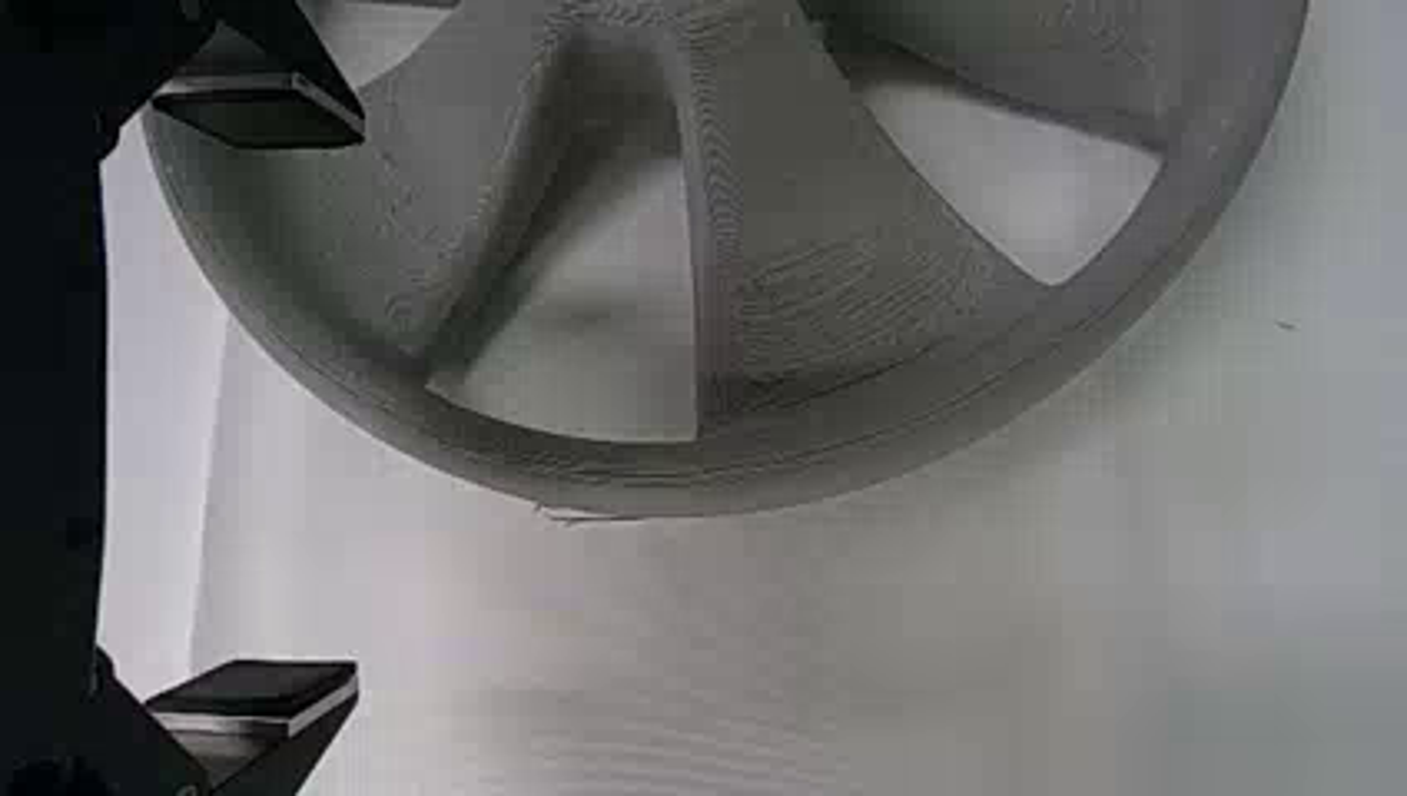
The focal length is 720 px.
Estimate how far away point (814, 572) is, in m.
0.186
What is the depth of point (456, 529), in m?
0.201
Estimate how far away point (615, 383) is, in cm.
20.1
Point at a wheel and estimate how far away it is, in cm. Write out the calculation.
Position in the image: (881, 333)
Opposite edges: (200, 258), (1186, 258)
Size in the image = 1186 - 200 = 986 px
Physical size: about 22.5 cm
Depth = focal length * physical size / size in the image = 720 * 22.5 / 986 = 16.4 cm
